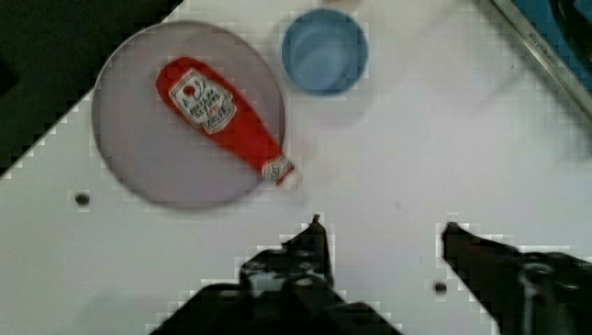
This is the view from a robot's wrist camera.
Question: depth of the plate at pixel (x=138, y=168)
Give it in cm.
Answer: 55.4

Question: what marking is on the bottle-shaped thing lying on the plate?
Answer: a pale label with printed text

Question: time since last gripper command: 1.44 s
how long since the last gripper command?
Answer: 1.44 s

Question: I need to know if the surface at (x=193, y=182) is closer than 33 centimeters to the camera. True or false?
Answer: False.

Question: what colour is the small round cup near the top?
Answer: The cup is blue.

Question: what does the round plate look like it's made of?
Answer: It looks like smooth plastic.

